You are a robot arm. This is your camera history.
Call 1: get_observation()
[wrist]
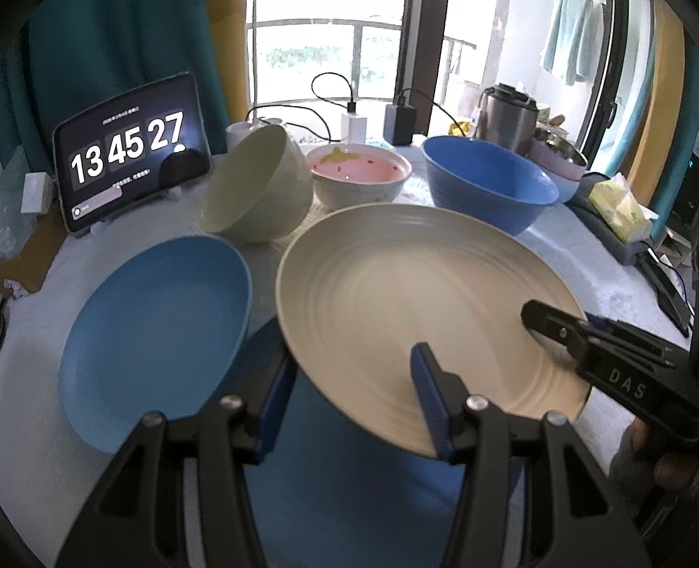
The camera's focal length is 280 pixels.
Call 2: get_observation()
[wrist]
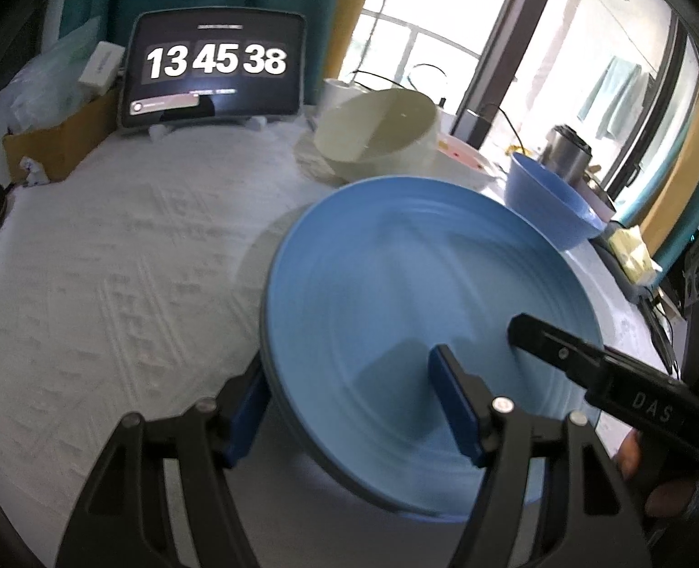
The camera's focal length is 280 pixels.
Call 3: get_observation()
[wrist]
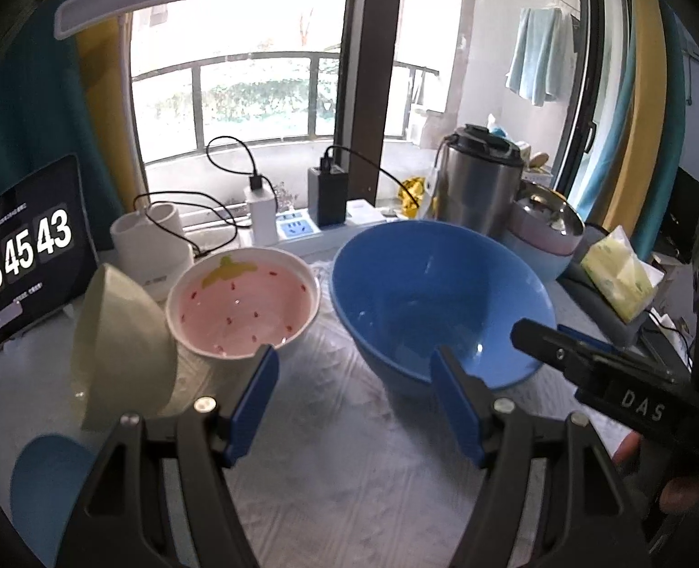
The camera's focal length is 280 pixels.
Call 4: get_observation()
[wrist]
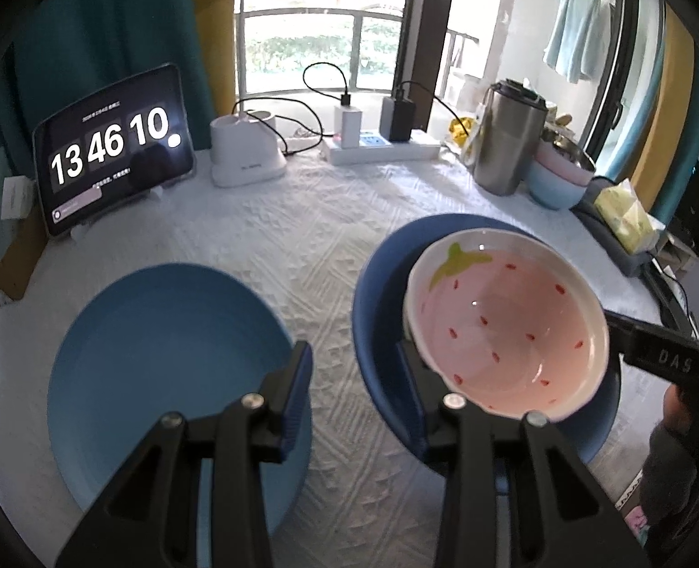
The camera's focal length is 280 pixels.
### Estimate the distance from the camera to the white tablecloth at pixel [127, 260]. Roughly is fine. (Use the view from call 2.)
140 millimetres, roughly.

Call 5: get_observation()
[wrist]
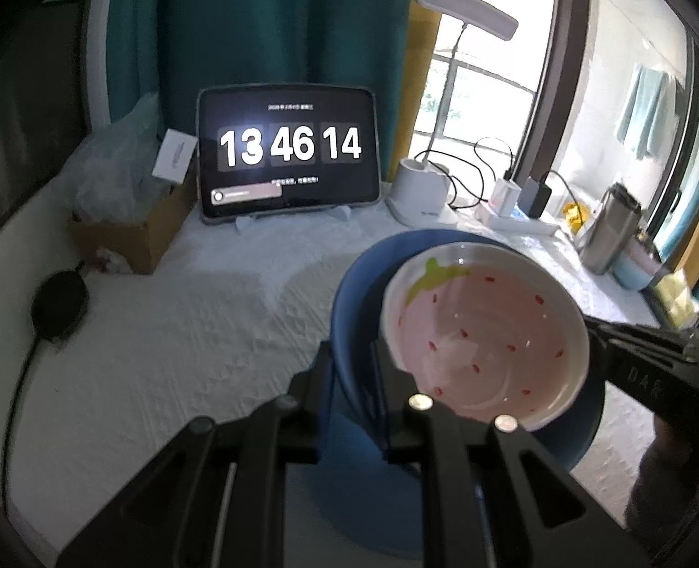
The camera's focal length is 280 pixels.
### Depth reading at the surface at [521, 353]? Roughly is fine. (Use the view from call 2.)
Around 138 millimetres.

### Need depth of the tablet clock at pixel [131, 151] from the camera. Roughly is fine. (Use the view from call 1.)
263 millimetres or so.

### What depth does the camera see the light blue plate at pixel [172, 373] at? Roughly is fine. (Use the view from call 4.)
Estimated at 156 millimetres.

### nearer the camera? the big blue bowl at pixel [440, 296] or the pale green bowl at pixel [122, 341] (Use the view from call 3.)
The pale green bowl is nearer.

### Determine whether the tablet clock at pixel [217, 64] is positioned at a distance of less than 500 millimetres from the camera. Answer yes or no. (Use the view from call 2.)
yes

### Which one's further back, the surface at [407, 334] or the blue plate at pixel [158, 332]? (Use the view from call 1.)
The blue plate at pixel [158, 332] is further.

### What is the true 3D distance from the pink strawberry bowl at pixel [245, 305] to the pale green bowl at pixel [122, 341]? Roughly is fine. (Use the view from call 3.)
Approximately 135 millimetres.

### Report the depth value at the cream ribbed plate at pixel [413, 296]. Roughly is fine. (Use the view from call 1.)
I'd say 174 millimetres.

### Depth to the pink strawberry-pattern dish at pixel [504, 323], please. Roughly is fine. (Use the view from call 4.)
I'd say 163 millimetres.

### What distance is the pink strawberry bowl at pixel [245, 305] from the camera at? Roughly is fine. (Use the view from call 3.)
That's 243 millimetres.

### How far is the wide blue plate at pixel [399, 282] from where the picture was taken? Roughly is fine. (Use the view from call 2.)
It's about 152 millimetres away.

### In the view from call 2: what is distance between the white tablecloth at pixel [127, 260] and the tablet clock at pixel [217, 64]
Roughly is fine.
approx 276 millimetres

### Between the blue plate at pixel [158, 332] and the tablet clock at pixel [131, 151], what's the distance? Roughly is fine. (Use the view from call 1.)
Best guess: 278 millimetres.

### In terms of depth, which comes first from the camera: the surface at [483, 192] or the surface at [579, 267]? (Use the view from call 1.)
The surface at [483, 192] is nearer the lens.

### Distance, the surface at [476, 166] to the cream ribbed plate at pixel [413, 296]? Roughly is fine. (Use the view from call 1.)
roughly 252 millimetres

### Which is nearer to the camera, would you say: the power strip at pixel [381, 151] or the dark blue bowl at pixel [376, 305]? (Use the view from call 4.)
I'd say the dark blue bowl.

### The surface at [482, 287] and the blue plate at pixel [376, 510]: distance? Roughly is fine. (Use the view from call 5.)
roughly 164 millimetres

